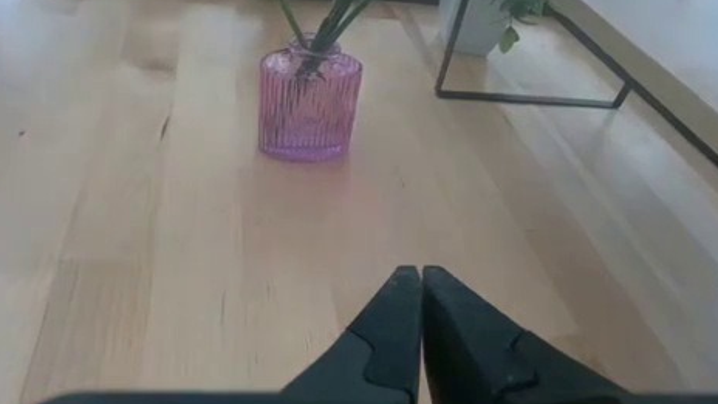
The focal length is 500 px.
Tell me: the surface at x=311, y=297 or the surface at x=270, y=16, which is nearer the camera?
The surface at x=311, y=297
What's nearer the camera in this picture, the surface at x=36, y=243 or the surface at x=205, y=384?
The surface at x=205, y=384
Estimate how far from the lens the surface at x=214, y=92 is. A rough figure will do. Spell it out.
Four hundred seven millimetres
